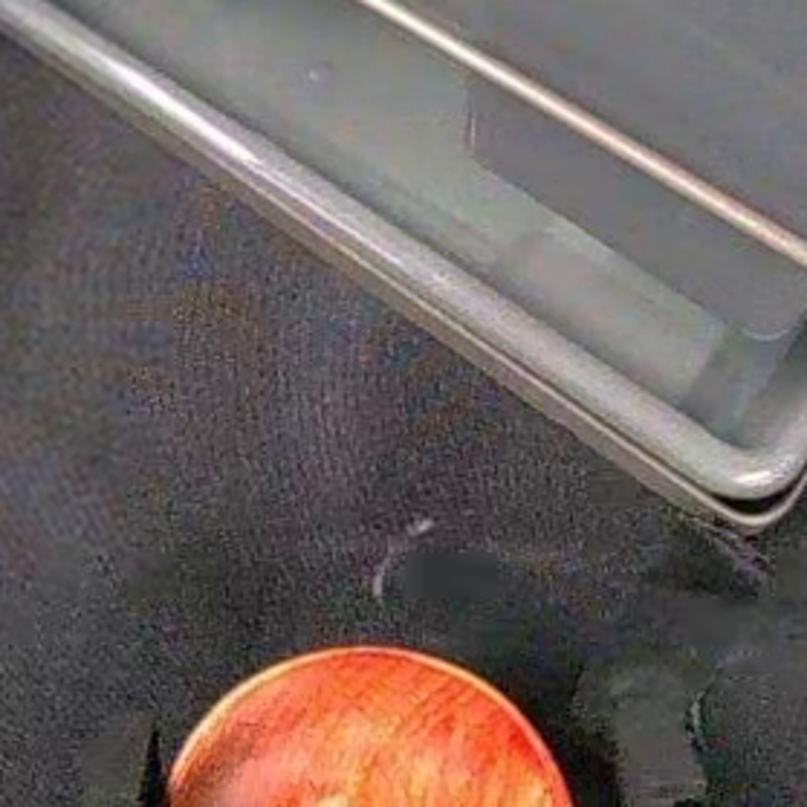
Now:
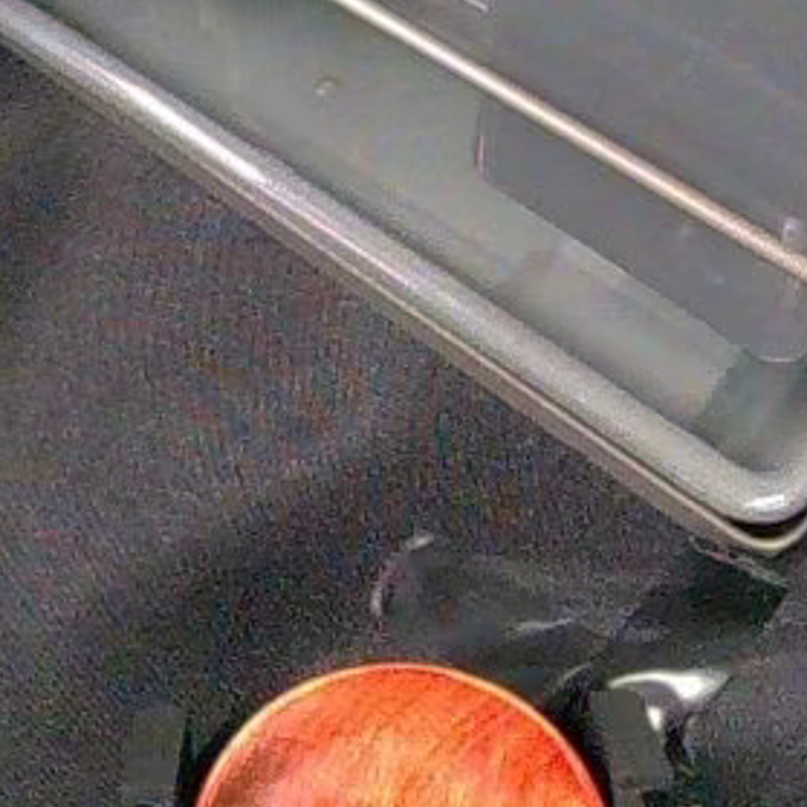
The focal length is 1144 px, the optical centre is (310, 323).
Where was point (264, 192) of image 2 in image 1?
[258, 174]
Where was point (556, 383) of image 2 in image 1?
[547, 364]
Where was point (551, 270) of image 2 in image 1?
[540, 250]
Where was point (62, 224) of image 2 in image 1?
[55, 207]
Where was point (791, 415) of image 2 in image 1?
[777, 392]
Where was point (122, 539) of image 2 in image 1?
[117, 520]
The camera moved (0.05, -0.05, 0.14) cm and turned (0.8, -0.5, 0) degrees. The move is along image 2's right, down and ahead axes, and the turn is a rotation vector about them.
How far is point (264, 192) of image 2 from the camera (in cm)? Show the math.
In image 1: (258, 174)
Lens distortion: small
Without the rotation = (258, 174) rotated by (-0.8, 0.5, 0) degrees = (268, 190)
Parallax in x = 268 - 264 = 4 px, too small to triangulate
Estimated depth ≈ 21.7 cm
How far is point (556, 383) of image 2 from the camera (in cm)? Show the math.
In image 1: (547, 364)
Lens distortion: small
Without the rotation = (547, 364) rotated by (-0.8, 0.5, 0) degrees = (558, 380)
Parallax in y = 380 - 383 = -3 px, too small to triangulate
Estimated depth ≈ 19.8 cm
